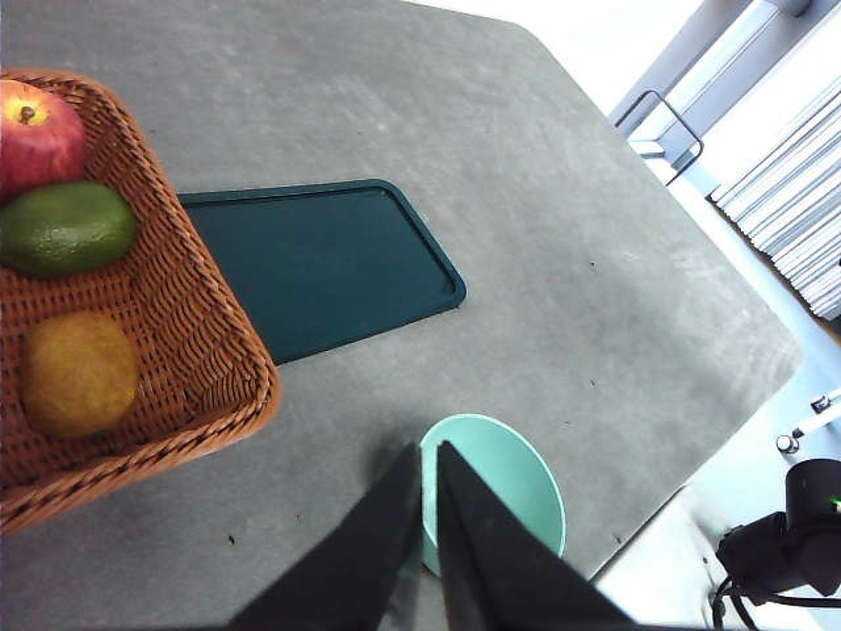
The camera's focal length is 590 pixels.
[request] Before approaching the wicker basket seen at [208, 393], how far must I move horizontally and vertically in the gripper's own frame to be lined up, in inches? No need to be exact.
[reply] left 6 / down 4
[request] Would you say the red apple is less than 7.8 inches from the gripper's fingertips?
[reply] Nope.
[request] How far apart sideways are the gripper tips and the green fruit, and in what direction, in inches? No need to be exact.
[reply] left 8
